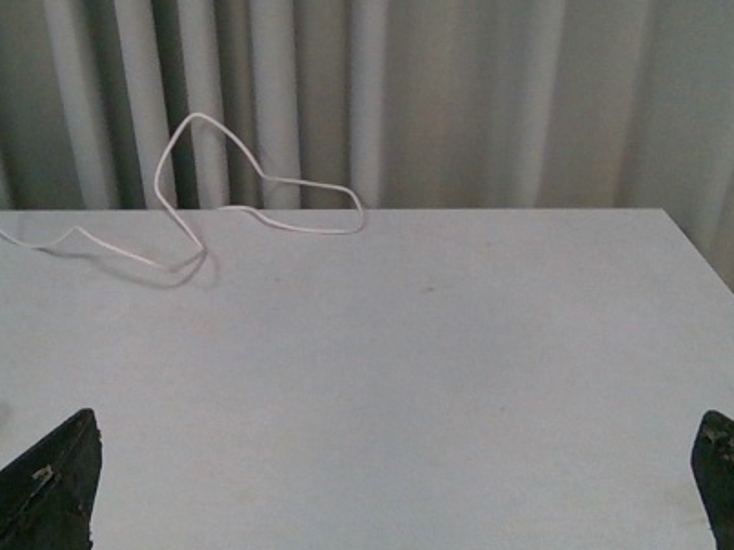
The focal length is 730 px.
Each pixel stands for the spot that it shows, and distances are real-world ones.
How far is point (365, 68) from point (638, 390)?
1.018ft

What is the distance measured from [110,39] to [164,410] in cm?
32.8

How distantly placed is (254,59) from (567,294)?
291 millimetres

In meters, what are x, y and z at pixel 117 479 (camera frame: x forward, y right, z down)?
(0.345, -0.121, 0.099)

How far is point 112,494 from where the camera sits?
337 mm

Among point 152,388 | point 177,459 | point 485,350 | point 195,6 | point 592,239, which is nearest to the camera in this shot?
point 177,459

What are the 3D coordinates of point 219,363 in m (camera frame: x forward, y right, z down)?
(0.424, -0.087, 0.052)

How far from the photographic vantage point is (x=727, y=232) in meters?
0.653

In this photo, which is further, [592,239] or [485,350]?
[592,239]

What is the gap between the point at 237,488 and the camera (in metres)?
0.343

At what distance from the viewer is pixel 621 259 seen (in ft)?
1.777

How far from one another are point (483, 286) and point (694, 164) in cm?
24.7

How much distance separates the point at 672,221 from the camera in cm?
64.4

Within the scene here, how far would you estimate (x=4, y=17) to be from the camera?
0.558 metres

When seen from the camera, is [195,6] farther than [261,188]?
No

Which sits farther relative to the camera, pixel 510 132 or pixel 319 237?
pixel 510 132

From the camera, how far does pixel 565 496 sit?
0.346 m

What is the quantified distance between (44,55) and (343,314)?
1.107ft

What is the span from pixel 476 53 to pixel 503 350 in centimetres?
26.7

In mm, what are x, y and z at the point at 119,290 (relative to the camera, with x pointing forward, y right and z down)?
(489, -170, 11)

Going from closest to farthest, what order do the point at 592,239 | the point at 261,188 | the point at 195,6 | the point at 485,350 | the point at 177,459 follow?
the point at 177,459 → the point at 485,350 → the point at 195,6 → the point at 592,239 → the point at 261,188

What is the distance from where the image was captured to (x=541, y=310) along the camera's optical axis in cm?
47.9

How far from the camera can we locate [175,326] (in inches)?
17.93
